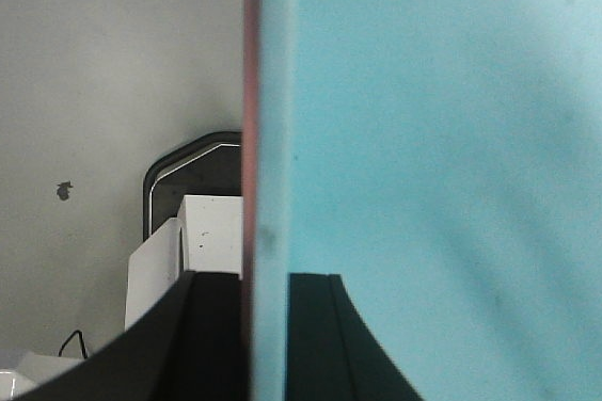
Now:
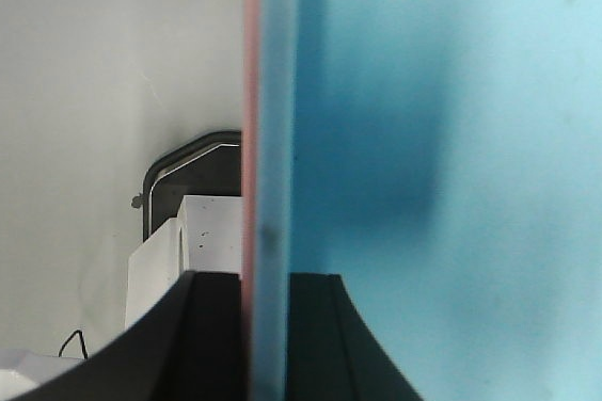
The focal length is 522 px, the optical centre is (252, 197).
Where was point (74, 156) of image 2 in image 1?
[74, 157]
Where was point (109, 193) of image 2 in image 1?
[109, 194]
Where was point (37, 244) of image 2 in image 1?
[38, 245]
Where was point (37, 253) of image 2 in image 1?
[38, 253]
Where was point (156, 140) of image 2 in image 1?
[156, 141]
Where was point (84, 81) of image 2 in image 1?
[85, 83]
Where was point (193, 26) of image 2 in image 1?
[193, 28]
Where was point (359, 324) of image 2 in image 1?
on the gripper
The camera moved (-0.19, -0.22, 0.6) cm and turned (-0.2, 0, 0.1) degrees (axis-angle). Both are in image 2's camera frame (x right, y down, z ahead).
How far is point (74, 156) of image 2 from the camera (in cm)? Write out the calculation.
Match in image 1: (74, 157)
Lens distortion: small
Without the rotation = (74, 157) rotated by (0.2, 0, -0.1) degrees = (74, 155)
Parallax in y = 155 − 156 = -1 px, too small to triangulate
Depth by eye ≈ 93.9 cm
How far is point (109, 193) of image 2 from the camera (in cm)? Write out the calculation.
Match in image 1: (109, 194)
Lens distortion: small
Without the rotation = (109, 194) rotated by (0.2, 0, -0.1) degrees = (109, 192)
Parallax in y = 192 − 193 = -1 px, too small to triangulate
Depth by eye ≈ 100.9 cm
